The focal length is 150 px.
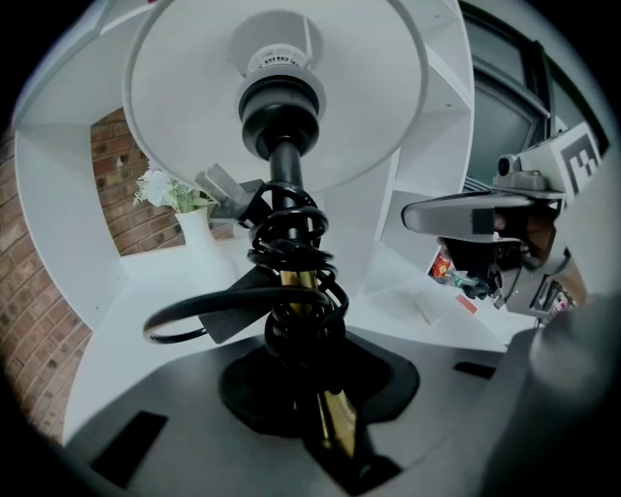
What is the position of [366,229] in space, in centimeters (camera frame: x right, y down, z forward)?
(9.5, -3.7, 25.0)

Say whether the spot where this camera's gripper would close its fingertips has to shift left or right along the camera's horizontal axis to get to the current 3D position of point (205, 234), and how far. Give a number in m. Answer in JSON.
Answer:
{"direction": "left", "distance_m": 0.207}

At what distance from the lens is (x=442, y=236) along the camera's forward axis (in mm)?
100

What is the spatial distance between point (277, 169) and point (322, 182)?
0.067m

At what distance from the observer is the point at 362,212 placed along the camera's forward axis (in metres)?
0.254

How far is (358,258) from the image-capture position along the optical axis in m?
0.284

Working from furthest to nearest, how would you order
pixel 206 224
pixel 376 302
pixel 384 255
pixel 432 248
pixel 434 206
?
pixel 384 255, pixel 432 248, pixel 376 302, pixel 206 224, pixel 434 206

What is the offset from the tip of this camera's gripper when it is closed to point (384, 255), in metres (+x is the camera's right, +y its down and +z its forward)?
(0.243, -0.035, 0.371)

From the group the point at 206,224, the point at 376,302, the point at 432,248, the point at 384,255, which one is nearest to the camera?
the point at 206,224

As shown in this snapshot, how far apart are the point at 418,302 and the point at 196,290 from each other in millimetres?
541

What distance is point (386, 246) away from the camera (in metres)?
0.537

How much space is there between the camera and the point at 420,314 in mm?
277

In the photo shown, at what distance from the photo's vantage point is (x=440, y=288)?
1.133 ft

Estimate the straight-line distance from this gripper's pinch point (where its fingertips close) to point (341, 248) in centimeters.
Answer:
25.3

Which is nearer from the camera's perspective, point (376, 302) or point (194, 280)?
point (194, 280)

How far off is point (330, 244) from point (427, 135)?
434 millimetres

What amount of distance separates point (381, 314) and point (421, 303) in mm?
111

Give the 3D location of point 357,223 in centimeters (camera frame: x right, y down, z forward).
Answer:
(8.6, -5.2, 27.3)

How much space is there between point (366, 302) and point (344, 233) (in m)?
0.165

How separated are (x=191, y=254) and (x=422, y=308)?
0.504 m

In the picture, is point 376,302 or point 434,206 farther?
point 376,302

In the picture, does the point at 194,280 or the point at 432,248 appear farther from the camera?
the point at 432,248

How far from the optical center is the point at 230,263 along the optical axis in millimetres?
307

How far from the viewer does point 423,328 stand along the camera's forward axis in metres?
0.246

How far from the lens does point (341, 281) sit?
0.366 m

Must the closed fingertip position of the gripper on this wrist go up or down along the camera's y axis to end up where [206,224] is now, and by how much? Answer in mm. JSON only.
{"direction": "up", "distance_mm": 101}

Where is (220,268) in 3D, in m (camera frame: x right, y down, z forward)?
(-0.192, 0.037, 0.275)
